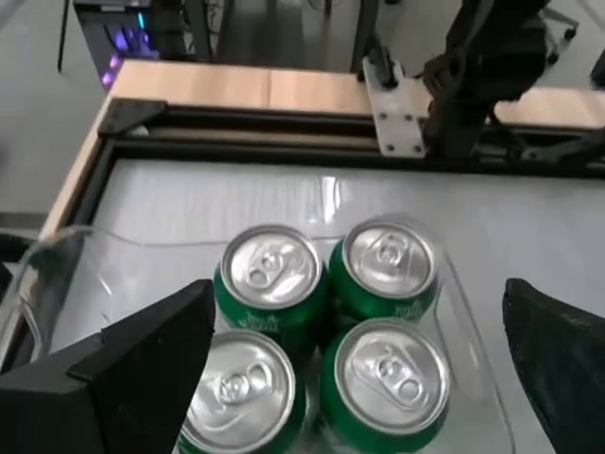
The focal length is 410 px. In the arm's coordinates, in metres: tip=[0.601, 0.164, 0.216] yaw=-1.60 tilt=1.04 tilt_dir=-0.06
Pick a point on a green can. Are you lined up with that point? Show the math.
Green can: at (386, 378)
Where the gripper would land, going straight down: (336, 407)
Gap right in the picture ≈ 0.023 m
Gap up in the picture ≈ 0.012 m
Picture right, in the arm's axes = (cos(yaw), sin(yaw)) = (cos(-1.60), sin(-1.60)) = (-0.029, -1.000)
Picture up, in the arm's axes = (-sin(yaw), cos(yaw)) = (1.000, -0.029)
Move = gap right × picture right + gap up × picture up = 0.023 × (-0.029, -1.000) + 0.012 × (1.000, -0.029) = (0.011, -0.023) m
Target = tip + move = (0.601, 0.164) + (0.011, -0.023) = (0.612, 0.141) m
Length of the move = √(0.011² + (-0.023)²) = 0.025 m
Lined up (within 0.02 m)? 0.025 ≥ 0.02, so no
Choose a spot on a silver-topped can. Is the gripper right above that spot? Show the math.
Silver-topped can: at (271, 279)
Where the gripper would land, going straight down: (336, 407)
Gap right in the picture ≈ -0.034 m
Gap up in the picture ≈ 0.060 m
Picture right, in the arm's axes = (cos(yaw), sin(yaw)) = (cos(-1.60), sin(-1.60)) = (-0.029, -1.000)
Picture up, in the arm's axes = (-sin(yaw), cos(yaw)) = (1.000, -0.029)
Move = gap right × picture right + gap up × picture up = -0.034 × (-0.029, -1.000) + 0.060 × (1.000, -0.029) = (0.061, 0.032) m
Target = tip + move = (0.601, 0.164) + (0.061, 0.032) = (0.662, 0.196) m
Length of the move = √(0.061² + 0.032²) = 0.069 m
Lined up (within 0.02 m)? 0.069 ≥ 0.02, so no
